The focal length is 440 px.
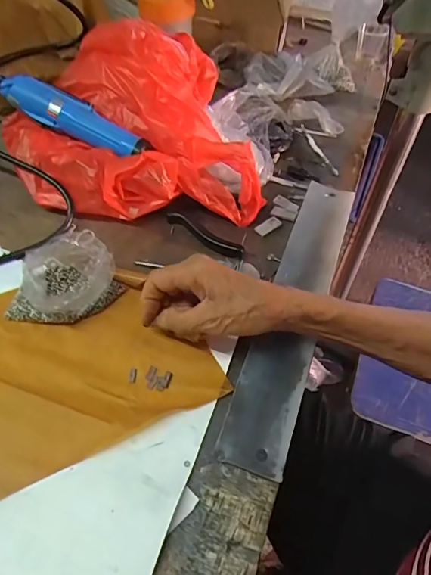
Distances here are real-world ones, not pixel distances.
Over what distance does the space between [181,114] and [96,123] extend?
93 mm

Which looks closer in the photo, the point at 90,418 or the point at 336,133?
the point at 90,418

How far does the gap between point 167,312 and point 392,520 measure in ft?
0.92

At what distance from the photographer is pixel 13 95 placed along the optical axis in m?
0.48

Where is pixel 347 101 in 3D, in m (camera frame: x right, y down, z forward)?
(0.201, -0.284, 0.669)

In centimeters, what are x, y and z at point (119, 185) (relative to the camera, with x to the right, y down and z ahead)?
(-9.9, -10.5, 45.4)

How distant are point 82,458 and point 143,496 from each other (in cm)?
5.1

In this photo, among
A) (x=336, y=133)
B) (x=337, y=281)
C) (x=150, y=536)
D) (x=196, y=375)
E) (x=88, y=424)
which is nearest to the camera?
(x=150, y=536)

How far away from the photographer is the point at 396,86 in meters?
0.64

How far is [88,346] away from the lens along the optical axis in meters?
0.37

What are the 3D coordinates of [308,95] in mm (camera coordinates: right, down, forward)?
(138, -286, 655)

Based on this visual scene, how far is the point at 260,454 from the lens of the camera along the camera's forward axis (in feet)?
1.04

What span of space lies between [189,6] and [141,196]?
294 mm

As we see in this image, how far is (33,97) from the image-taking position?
481mm

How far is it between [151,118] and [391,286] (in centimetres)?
87.7

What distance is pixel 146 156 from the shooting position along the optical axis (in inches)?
17.31

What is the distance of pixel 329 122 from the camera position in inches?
23.59

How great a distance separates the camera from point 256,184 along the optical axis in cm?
44.2

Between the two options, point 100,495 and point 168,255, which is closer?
point 100,495

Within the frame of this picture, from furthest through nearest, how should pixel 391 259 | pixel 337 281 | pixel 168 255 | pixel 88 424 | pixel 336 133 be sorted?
pixel 391 259, pixel 337 281, pixel 336 133, pixel 168 255, pixel 88 424

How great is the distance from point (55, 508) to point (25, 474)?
0.04 m

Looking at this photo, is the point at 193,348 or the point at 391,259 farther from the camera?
the point at 391,259

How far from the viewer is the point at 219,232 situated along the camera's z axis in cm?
46.8
